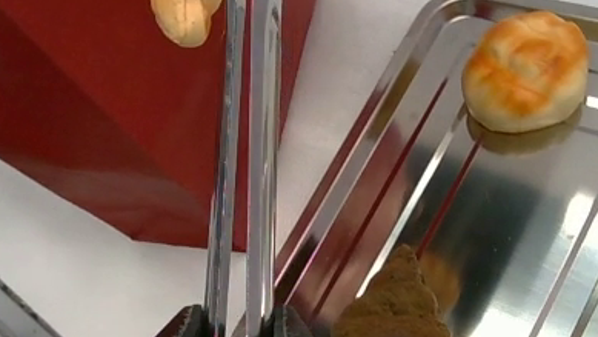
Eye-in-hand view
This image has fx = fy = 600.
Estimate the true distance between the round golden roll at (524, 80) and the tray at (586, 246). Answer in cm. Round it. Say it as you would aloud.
Eleven centimetres.
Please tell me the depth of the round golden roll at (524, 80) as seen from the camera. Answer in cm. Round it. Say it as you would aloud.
Thirty-eight centimetres.
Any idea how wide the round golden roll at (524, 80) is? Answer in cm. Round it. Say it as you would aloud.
Seven centimetres.
